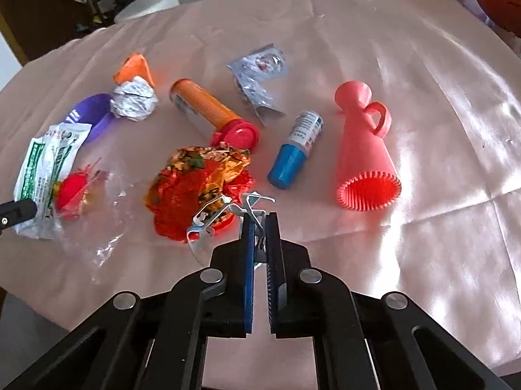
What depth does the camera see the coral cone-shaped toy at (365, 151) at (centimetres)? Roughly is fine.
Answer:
14 centimetres.
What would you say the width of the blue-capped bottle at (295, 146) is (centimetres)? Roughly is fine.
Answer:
Just about 2 centimetres.
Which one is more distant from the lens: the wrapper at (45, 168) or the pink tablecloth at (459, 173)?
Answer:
The wrapper is deeper.
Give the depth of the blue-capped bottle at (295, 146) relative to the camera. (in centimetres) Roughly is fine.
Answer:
Depth: 18 centimetres.
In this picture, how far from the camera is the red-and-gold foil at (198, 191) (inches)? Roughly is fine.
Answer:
Depth: 6 inches.
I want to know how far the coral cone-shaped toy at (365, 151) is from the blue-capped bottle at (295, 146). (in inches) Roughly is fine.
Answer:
Best guess: 2 inches.
